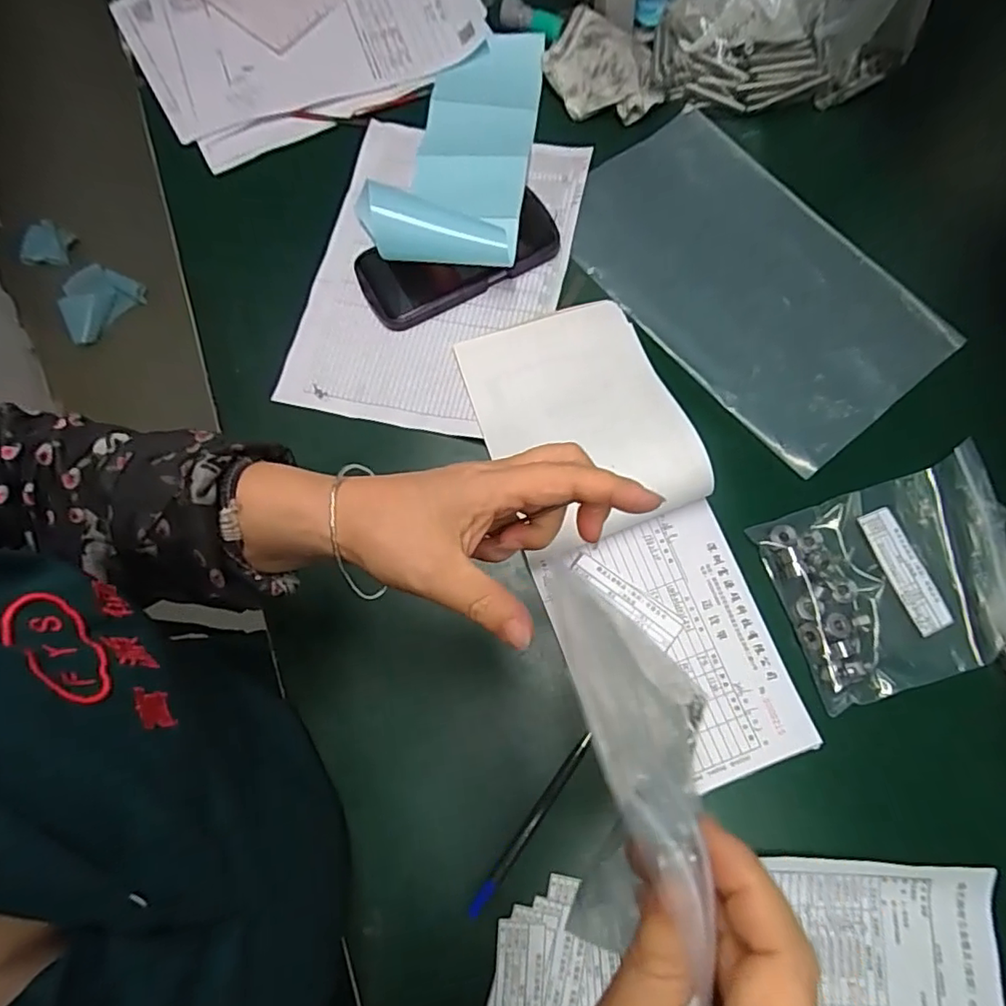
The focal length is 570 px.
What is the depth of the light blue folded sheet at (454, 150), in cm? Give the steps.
Opposite edges: (490, 35), (489, 267)
Physical span ≈ 19.9 cm
Apparent span = sqrt((490 - 489)^2 + (267 - 35)^2) = 232 px
Depth = focal length * physical span / apparent span = 570 * 19.9 / 232 = 48.9 cm
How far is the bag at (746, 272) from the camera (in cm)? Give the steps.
Opposite edges: (608, 160), (885, 412)
Physical span ≈ 31.7 cm
Apparent span = sqrt((885 - 608)^2 + (412 - 160)^2) = 374 px
Depth = focal length * physical span / apparent span = 570 * 31.7 / 374 = 48.3 cm
